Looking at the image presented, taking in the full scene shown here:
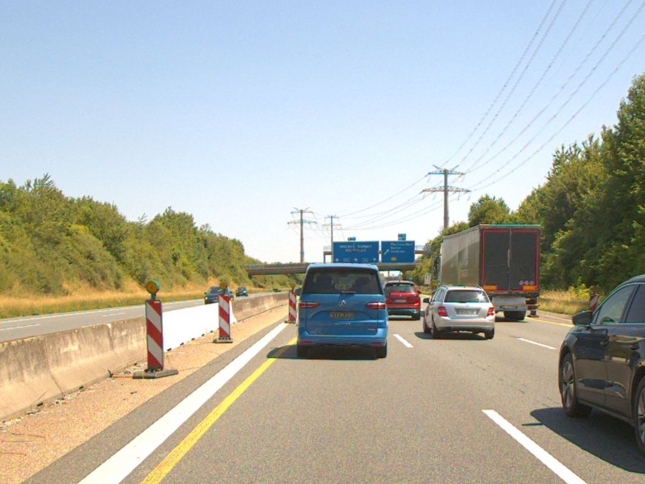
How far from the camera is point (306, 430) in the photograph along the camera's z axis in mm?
10077

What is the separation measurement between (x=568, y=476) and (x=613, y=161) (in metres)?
63.4

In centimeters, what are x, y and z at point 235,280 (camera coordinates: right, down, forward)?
(-219, 92, 2469)

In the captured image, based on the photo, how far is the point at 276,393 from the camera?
13463mm

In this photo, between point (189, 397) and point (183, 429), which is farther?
point (189, 397)

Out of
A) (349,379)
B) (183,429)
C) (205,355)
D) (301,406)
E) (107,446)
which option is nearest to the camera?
(107,446)

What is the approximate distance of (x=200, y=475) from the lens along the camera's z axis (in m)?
7.69

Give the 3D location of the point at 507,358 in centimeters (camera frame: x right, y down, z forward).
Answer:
(377, 226, 1969)

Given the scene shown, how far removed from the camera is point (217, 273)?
24584 millimetres

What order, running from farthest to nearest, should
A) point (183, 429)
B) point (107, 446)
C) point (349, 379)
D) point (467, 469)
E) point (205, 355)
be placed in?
point (205, 355)
point (349, 379)
point (183, 429)
point (107, 446)
point (467, 469)

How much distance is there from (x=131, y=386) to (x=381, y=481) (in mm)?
7679

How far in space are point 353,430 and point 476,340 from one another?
55.8 feet

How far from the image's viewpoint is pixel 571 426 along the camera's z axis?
34.6ft

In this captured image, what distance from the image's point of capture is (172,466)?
26.5 feet

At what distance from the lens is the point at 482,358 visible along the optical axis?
19.9 meters

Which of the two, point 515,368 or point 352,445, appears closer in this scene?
point 352,445

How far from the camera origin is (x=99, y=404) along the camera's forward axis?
40.3 ft

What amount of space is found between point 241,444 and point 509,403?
4.54 meters

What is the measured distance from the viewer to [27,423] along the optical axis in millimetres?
10802

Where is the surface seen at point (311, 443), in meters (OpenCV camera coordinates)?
(-0.10, 1.82, 9.25)

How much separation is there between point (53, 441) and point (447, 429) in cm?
398

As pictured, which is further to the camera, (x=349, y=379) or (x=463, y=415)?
(x=349, y=379)

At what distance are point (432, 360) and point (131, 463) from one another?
11587 mm
